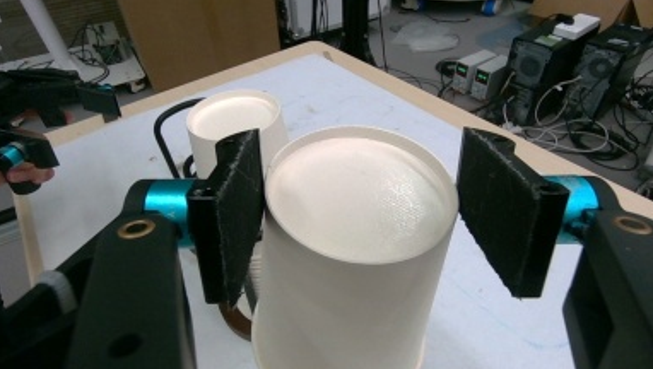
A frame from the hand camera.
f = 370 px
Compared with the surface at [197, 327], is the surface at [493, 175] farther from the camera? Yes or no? no
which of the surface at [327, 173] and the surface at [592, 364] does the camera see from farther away surface at [327, 173]
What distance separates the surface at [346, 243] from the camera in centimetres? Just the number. 9.1
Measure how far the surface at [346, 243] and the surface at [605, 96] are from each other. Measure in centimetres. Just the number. 185.2
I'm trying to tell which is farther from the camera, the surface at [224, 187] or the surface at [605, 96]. surface at [605, 96]
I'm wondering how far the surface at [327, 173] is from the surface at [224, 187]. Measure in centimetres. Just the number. 3.8
